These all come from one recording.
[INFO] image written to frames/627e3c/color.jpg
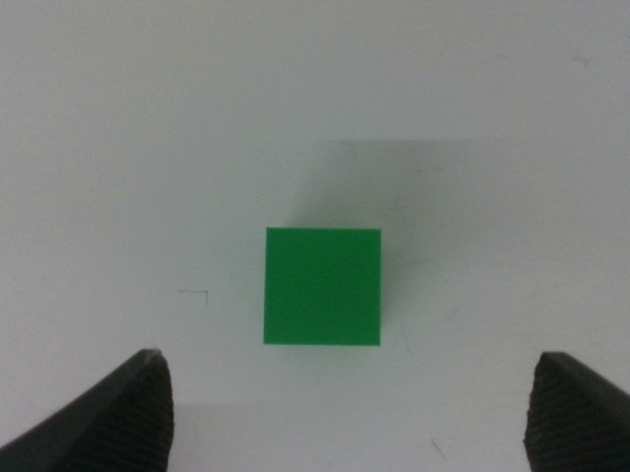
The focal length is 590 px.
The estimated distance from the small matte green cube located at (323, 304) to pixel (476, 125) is 13 cm.
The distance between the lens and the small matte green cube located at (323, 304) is 25 cm.
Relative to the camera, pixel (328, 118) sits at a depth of 31 cm.
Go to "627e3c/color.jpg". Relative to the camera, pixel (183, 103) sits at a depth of 31 cm.
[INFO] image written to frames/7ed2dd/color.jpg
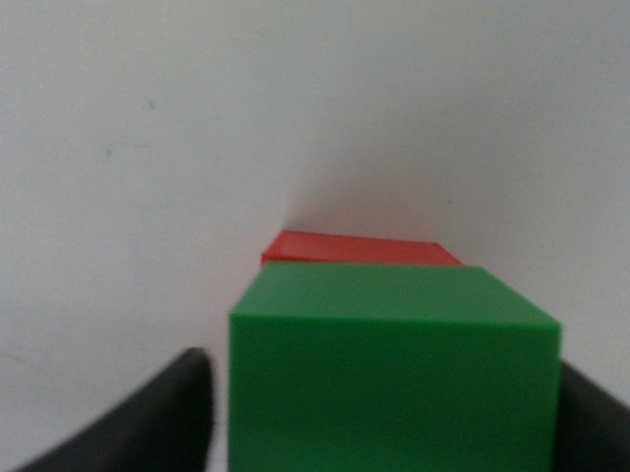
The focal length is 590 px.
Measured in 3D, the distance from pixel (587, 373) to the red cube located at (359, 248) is 8 cm.
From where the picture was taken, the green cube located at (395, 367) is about 9 cm away.
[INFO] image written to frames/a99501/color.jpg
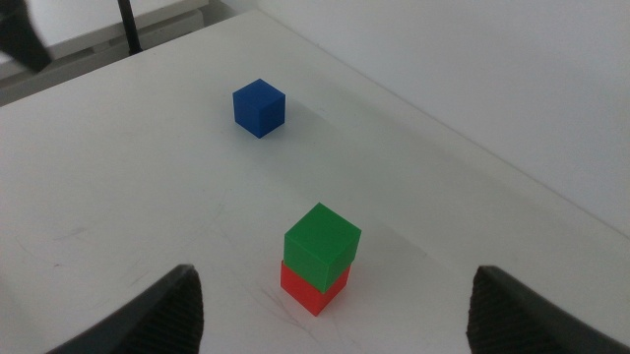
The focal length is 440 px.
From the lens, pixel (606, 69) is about 48 cm away.
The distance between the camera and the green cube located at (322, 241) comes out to 38 cm.
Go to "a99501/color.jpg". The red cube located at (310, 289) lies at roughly 42 cm from the camera.
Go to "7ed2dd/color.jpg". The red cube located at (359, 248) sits 17 cm from the camera.
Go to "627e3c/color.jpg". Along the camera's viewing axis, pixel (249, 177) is 31 cm out.
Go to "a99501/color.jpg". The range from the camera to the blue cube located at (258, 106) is 57 cm.
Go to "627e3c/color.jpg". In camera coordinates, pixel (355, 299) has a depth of 25 cm.
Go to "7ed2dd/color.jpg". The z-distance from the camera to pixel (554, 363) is 10 cm.
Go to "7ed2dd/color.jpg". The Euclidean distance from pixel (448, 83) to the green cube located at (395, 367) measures 11 cm.
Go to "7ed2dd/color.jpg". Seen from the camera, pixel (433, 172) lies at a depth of 18 cm.
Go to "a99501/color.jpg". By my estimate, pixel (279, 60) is 75 cm from the camera.
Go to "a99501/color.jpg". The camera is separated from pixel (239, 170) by 57 cm.
